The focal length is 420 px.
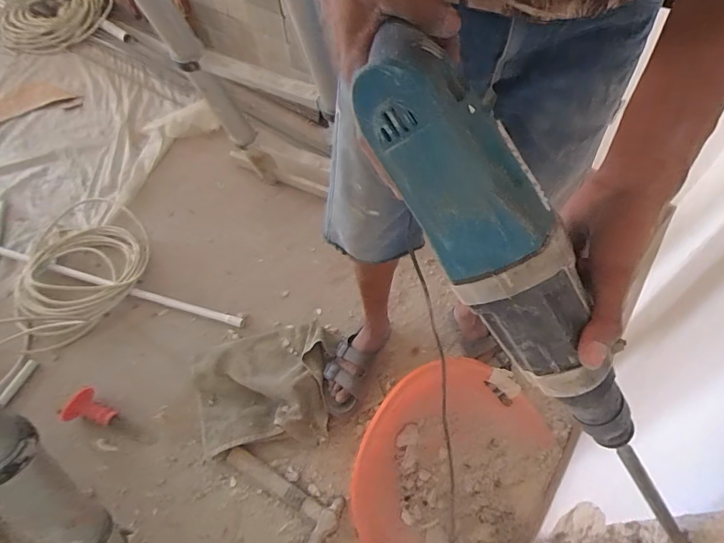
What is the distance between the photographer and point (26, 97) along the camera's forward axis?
171.9 cm

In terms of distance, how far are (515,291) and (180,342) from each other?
108.2cm

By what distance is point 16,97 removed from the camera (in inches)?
67.90

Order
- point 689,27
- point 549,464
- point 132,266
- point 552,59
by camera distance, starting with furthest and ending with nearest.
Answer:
1. point 132,266
2. point 549,464
3. point 552,59
4. point 689,27

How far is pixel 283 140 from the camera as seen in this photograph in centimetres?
130.2

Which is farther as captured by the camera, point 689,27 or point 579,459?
point 579,459

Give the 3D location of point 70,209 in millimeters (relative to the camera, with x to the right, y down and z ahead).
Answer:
(-877, -196, 1380)

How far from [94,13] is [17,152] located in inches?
32.65

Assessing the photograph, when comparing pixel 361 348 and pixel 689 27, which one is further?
pixel 361 348

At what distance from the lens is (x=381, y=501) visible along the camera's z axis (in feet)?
2.926

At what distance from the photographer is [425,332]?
1.133m

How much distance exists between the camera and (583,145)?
0.514 m

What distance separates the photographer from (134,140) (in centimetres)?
157.3

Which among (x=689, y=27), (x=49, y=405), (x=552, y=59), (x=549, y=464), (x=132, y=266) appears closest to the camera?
(x=689, y=27)

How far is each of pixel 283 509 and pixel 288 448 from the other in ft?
0.378

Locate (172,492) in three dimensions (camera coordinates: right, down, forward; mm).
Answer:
(-388, 459, 964)

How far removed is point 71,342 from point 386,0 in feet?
4.050

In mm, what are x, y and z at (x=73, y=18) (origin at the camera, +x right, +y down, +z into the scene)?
(-1235, -1105, 1896)

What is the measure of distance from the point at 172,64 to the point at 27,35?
565 mm

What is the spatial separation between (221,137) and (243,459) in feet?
3.878

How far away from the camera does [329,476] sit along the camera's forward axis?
96.0 cm

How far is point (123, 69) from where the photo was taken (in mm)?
1804

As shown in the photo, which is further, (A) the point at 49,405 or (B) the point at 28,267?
(B) the point at 28,267
